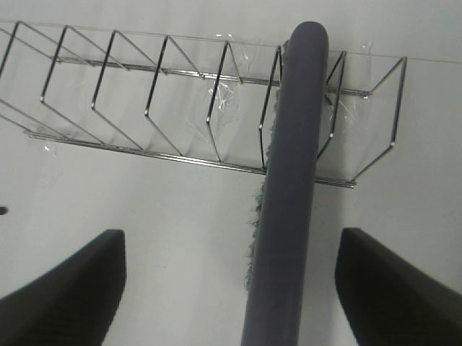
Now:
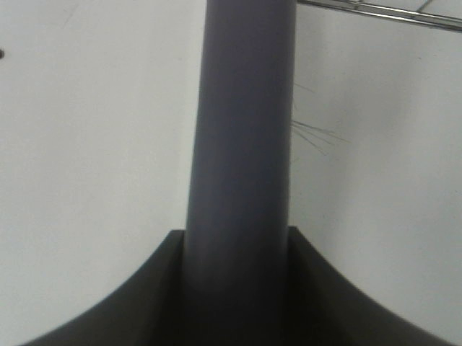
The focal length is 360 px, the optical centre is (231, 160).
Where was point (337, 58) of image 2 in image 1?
[247, 208]
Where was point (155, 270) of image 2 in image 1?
on the gripper
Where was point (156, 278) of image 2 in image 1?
on the gripper
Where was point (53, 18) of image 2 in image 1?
[46, 187]
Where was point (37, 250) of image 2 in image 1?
out of view
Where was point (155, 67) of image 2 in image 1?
[114, 219]
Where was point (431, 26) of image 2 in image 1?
[318, 181]
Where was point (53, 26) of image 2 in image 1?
[45, 192]
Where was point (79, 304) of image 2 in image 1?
out of view
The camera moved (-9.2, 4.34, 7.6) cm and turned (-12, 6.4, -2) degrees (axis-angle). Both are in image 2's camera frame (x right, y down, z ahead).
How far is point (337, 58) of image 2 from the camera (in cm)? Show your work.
Match in image 1: (247, 208)
Lens distortion: small
Without the rotation = (247, 208) rotated by (12, -6.4, 2) degrees = (206, 132)
Shift in x = 206 - 337 = -131 px
Pixels from centre = 206 - 231 = -25 px
Depth = (focal length * move right - pixels from centre * move ahead) / shift = (360 * (-9.2) - (-25) * 7.6) / (-131) = (-3312 - (-190)) / (-131) = -3122 / (-131) = 23.8 cm
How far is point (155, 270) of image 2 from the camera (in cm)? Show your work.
Match in image 1: it moves with the camera, so can't triangulate
Estimated depth ~ 8.8 cm
